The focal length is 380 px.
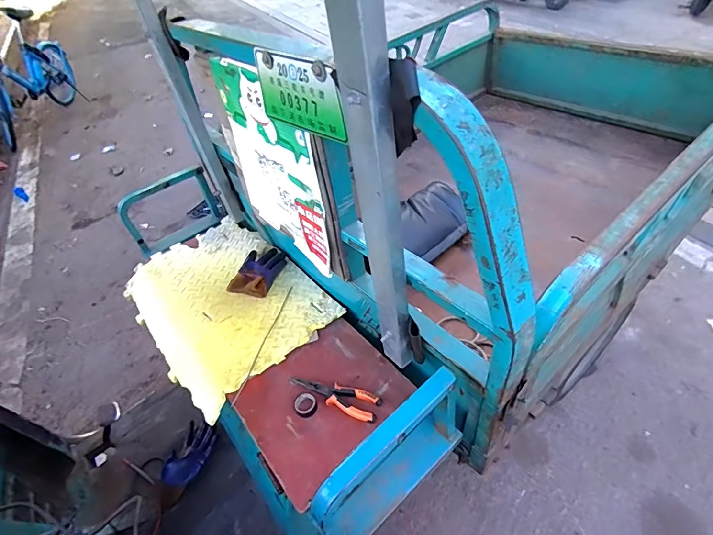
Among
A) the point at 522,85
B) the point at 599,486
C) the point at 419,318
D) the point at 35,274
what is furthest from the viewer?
the point at 35,274

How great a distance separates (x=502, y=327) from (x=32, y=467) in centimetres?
128.5

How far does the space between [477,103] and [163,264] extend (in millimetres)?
1635

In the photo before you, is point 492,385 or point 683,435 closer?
point 492,385

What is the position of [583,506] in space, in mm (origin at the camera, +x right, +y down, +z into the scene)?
(746, 785, 1252)

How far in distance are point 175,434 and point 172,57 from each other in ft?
3.40

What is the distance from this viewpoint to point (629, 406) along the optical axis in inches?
57.79

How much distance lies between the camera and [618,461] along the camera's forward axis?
4.371ft

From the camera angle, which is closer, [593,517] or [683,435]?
[593,517]

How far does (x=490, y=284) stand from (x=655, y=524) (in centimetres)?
136.8

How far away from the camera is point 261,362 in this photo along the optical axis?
0.83 meters

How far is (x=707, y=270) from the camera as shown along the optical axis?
73.27 inches

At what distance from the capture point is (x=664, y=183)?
0.63 m

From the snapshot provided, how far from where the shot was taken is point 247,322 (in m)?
0.92

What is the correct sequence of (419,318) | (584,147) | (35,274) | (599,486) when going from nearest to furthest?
(419,318), (599,486), (584,147), (35,274)

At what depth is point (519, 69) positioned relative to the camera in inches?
68.04

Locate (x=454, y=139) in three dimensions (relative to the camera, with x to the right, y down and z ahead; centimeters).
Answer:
(9.3, -12.1, 36.2)

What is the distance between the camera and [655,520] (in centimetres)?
121.5

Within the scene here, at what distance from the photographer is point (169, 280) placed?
1064 millimetres

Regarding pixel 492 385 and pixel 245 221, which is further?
pixel 245 221

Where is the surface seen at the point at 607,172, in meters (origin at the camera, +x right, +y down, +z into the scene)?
(0.911, -0.343, 1.381)

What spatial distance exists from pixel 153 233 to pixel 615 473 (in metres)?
2.68

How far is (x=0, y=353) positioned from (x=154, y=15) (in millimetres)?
1816
